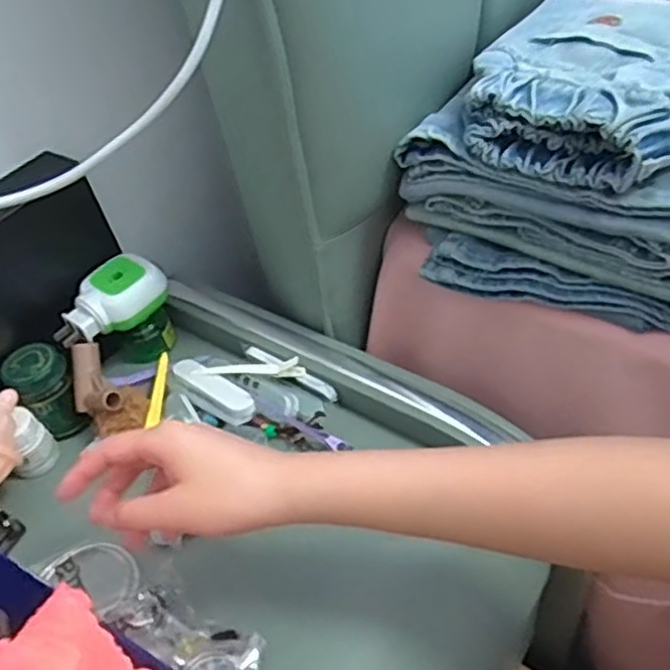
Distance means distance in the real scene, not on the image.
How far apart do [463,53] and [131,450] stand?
379 millimetres

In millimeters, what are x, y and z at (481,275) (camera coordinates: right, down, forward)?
(102, -42, 468)

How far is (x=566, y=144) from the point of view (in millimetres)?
405

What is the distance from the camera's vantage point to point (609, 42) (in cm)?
47.6

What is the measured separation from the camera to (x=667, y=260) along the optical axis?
1.265 ft

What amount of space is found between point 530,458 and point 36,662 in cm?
26.1

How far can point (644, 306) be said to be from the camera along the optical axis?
1.370 ft

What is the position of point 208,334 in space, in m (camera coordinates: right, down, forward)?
(-0.107, -0.001, 0.597)

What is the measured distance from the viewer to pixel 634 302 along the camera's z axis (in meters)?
0.42

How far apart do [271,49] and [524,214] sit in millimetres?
184

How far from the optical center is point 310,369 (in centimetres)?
53.3

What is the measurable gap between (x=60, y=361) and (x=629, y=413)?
411mm

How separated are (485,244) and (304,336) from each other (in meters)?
0.17

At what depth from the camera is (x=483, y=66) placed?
45.3cm

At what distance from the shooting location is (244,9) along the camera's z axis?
368 mm

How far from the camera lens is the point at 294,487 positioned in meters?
0.34

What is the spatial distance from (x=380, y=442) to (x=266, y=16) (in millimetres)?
299

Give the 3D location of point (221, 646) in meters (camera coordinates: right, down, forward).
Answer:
(-0.065, 0.182, 0.408)
